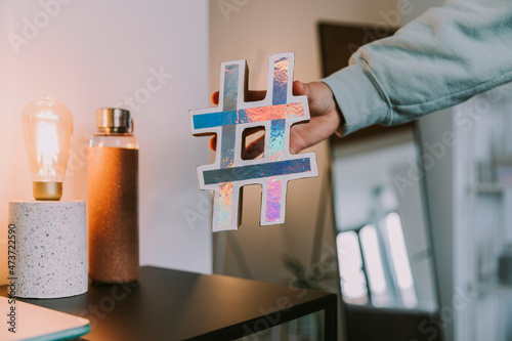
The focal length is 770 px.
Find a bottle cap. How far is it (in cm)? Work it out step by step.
Location: (114, 120)
Opposite edges: (96, 117), (132, 124)
Size in pixels = √((132 − 96)² + (124 − 117)²) = 37 px
Real size ≈ 5.0 cm
Distance = focal length × real size ÷ size in pixels = 770 × 5.0 ÷ 37 = 104.1 cm
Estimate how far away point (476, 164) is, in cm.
244.2
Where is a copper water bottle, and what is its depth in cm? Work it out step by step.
Location: (114, 200)
Opposite edges: (114, 110), (114, 282)
Size in pixels = 282 − 110 = 172 px
Real size ≈ 23.7 cm
Distance = focal length × real size ÷ size in pixels = 770 × 23.7 ÷ 172 = 106.1 cm
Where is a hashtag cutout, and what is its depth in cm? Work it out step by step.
Location: (232, 142)
Opposite edges: (235, 228), (273, 54)
Size in pixels = √((273 − 235)² + (228 − 54)²) = 178 px
Real size ≈ 20.6 cm
Distance = focal length × real size ÷ size in pixels = 770 × 20.6 ÷ 178 = 89.1 cm
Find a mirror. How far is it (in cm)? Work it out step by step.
Location: (380, 217)
Opposite edges: (349, 27), (398, 337)
Size in pixels = √((398 − 349)² + (337 − 27)²) = 314 px
Real size ≈ 99.5 cm
Distance = focal length × real size ÷ size in pixels = 770 × 99.5 ÷ 314 = 244.0 cm
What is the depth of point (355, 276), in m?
2.371
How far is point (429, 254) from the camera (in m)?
2.475
